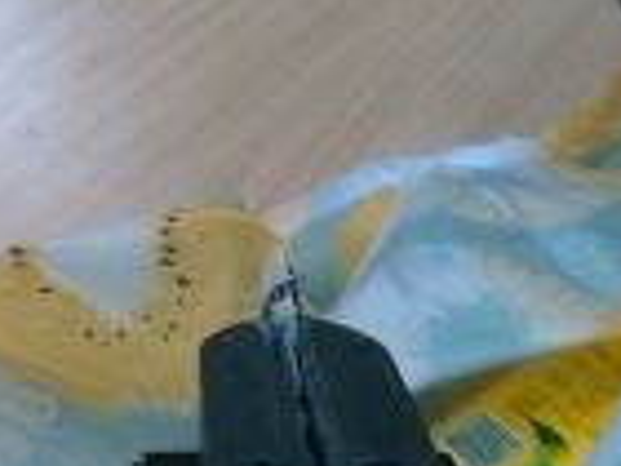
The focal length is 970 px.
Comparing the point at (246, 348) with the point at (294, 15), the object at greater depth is the point at (294, 15).
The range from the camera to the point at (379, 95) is 372 millimeters.
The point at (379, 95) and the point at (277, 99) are 38 millimeters apart.
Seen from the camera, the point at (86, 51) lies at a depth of 391 millimeters.
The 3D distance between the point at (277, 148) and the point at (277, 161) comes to 7 millimeters.
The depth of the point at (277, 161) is 347 millimeters.
